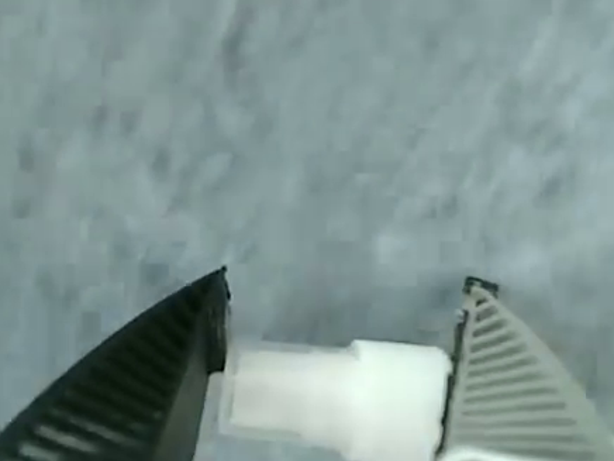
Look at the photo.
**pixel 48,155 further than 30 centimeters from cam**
No

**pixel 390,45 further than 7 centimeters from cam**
Yes

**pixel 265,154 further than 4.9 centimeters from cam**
Yes

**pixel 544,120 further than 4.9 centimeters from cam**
Yes

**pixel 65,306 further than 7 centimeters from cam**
Yes

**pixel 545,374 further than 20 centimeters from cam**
No

